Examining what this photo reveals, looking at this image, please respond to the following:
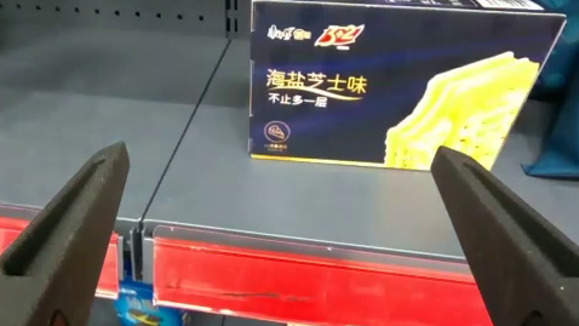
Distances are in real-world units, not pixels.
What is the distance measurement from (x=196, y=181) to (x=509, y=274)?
0.618ft

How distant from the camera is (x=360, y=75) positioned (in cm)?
23.3

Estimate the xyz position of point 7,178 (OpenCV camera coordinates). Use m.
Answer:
(-0.176, 0.010, 0.232)

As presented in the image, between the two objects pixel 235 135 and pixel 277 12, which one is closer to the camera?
pixel 277 12

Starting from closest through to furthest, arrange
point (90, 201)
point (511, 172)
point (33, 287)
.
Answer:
1. point (33, 287)
2. point (90, 201)
3. point (511, 172)

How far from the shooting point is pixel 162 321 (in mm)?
533

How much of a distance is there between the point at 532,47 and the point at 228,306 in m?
0.214

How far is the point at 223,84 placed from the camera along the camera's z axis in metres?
0.349

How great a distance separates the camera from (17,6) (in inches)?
16.63

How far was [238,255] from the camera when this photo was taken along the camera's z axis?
211 mm

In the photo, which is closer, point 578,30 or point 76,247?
point 76,247

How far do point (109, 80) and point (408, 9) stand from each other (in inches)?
10.03

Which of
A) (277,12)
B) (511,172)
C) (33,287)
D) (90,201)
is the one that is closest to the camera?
(33,287)

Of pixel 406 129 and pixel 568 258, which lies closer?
pixel 568 258

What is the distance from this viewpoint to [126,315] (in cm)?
52.8

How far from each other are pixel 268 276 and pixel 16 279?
0.511 feet

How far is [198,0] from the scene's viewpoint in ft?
1.361

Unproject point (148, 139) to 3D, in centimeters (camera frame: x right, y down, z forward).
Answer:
(-10.1, -1.7, 27.4)

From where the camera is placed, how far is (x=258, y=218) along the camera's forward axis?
22.4cm

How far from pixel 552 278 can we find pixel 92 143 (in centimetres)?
26.8

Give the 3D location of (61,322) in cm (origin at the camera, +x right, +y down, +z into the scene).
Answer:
(-4.5, 3.1, 7.3)

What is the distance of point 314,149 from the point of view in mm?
265
